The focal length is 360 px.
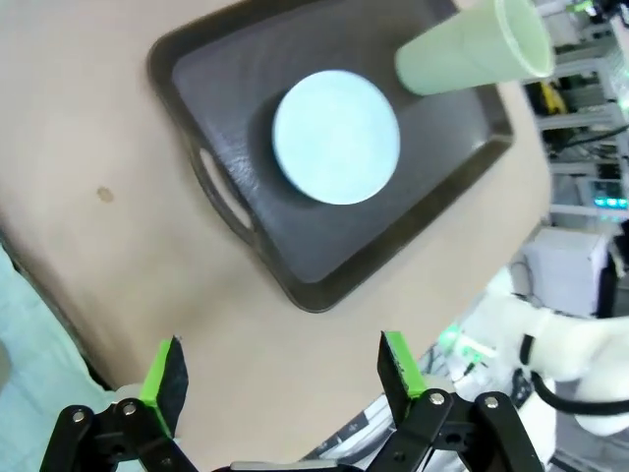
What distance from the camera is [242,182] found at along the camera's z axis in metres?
0.31

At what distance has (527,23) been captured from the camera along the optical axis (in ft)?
0.83

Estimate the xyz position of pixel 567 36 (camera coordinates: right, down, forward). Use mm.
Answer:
(2127, -1689, 2052)

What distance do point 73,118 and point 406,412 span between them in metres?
0.32

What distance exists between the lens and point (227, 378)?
32.5 centimetres

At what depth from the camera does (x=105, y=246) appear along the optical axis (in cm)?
26.8

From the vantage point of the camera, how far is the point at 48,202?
242mm

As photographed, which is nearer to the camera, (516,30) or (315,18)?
(516,30)

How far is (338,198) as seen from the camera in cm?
28.8

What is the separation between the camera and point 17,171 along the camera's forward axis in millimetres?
226

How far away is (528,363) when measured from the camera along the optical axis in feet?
1.71

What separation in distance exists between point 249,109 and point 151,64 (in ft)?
0.32

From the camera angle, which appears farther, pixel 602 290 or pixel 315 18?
pixel 602 290

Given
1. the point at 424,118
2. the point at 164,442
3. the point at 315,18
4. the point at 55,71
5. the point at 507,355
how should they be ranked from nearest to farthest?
the point at 164,442, the point at 55,71, the point at 315,18, the point at 424,118, the point at 507,355

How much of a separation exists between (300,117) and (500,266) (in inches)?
15.15

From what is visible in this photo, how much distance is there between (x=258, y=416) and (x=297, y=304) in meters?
0.14

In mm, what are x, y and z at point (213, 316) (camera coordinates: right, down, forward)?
(-89, 69, 314)

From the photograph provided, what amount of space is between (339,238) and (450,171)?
0.17m

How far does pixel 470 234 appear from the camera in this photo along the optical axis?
443 millimetres

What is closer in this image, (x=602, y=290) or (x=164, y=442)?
(x=164, y=442)

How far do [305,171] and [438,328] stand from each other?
289mm

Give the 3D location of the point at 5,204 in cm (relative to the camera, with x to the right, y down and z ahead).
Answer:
(-26.1, -3.1, 22.4)

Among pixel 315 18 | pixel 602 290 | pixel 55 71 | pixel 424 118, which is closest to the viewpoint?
pixel 55 71
